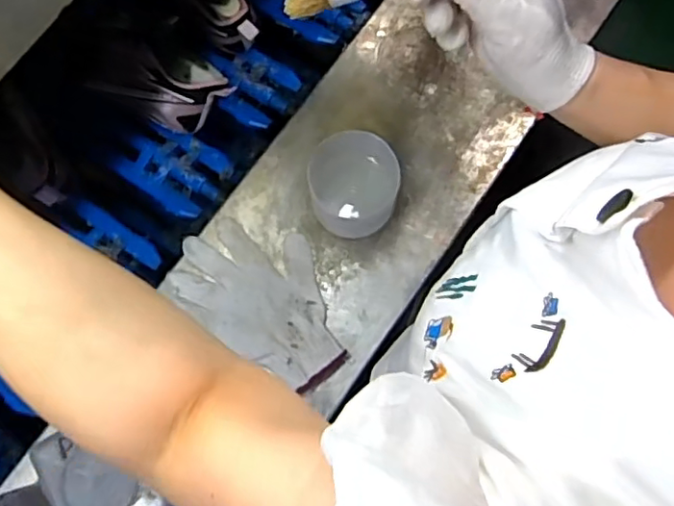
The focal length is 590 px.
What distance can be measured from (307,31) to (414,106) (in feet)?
0.65

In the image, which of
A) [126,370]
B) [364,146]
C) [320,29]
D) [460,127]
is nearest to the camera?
[126,370]

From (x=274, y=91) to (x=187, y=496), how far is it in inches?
22.24

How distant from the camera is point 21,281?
0.843 feet

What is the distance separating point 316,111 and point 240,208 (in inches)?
5.90

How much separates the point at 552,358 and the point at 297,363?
39.6 cm

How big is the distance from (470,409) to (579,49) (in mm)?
235

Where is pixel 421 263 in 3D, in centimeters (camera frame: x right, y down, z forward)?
(9.3, 1.1, 65.6)

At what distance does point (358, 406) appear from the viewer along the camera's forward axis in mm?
209

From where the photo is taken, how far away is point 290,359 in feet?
2.00

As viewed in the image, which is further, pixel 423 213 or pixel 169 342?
pixel 423 213

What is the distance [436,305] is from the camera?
0.35 m

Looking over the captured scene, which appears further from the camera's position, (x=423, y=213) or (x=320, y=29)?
(x=320, y=29)

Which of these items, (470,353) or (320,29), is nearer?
(470,353)

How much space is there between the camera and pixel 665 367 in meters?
0.20

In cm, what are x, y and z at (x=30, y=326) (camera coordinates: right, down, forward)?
(-13.6, 3.3, 25.8)

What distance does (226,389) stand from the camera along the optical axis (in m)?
0.28

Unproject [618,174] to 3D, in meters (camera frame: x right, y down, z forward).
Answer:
(0.136, -0.038, 0.288)

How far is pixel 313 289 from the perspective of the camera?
2.121 ft

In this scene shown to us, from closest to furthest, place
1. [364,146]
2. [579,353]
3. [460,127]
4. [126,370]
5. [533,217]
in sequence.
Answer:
[579,353]
[126,370]
[533,217]
[364,146]
[460,127]

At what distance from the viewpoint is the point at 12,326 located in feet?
0.84

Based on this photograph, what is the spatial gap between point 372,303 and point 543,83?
33.5 centimetres

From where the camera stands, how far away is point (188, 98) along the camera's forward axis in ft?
2.30
